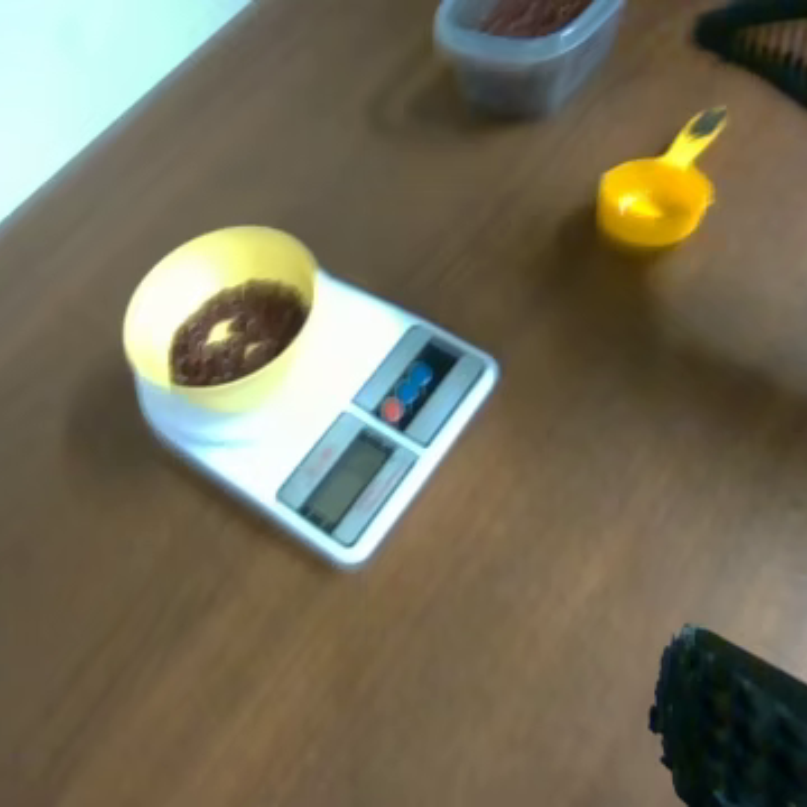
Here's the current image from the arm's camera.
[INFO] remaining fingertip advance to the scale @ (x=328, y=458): 0.297 m.
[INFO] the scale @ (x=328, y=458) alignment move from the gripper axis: 0.003 m to the left, 0.142 m down.
